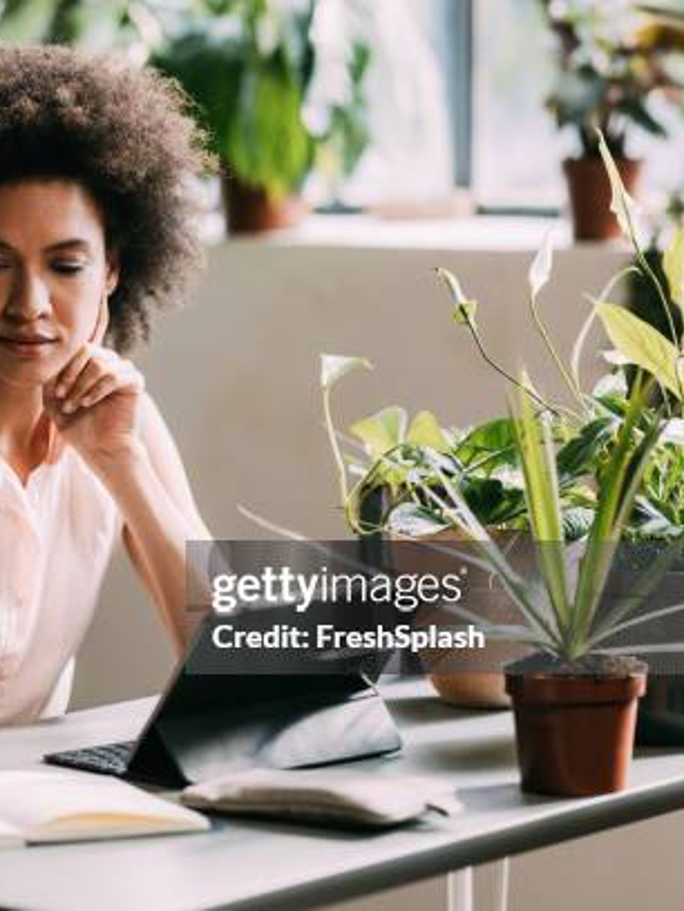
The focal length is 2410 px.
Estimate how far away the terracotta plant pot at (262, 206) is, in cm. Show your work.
Endpoints: (222, 207), (304, 207)
Actual span ≈ 15.4 cm
Span in pixels = 304 − 222 = 82 px
Depth = focal length × actual span ÷ span in pixels = 2410 × 15.4 ÷ 82 = 452.6 cm
